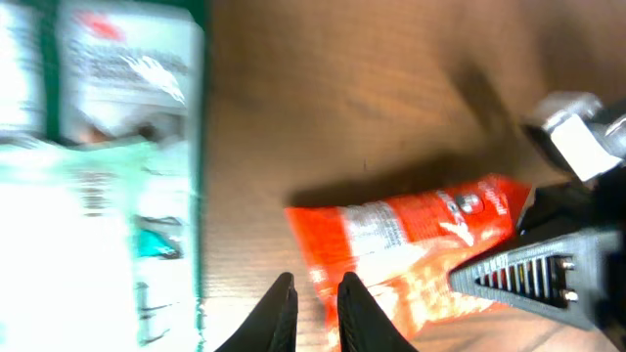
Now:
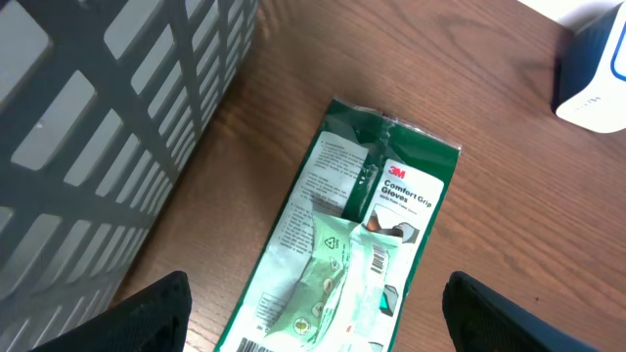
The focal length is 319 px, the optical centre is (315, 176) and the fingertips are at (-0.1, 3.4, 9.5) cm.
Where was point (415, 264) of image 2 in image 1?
[200, 170]
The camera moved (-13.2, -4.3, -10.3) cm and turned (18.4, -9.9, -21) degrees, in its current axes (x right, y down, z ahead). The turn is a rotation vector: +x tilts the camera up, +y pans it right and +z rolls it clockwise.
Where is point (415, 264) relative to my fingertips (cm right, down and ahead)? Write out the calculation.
Same point in image 1: (200, 170)
Lens distortion: small
Without the rotation = (200, 170) rotated by (-18.4, 9.9, 21) degrees = (247, 240)
Shift in x = 247 - 415 = -168 px
Pixels from centre = 247 - 315 = -68 px
Depth = (focal length · move right - pixels from centre · move ahead) / shift = (319 · (-13.2) - (-68) · (-10.3)) / (-168) = (-4210.8 - 700.4) / (-168) = -4911.2 / (-168) = 29.2 cm
Right of the camera = (x - centre x) · depth / focal length = (415 - 315) · 29.2 / 319 = 9.2 cm
Down from the camera = (y - centre y) · depth / focal length = (264 - 176) · 29.2 / 319 = 8.1 cm
Offset = (right, down, depth) - fingertips = (9.2, 8.1, 29.2) - (-0.1, 3.4, 9.5) = (9.3, 4.7, 19.7) cm
Is that point where the fingertips would close? no
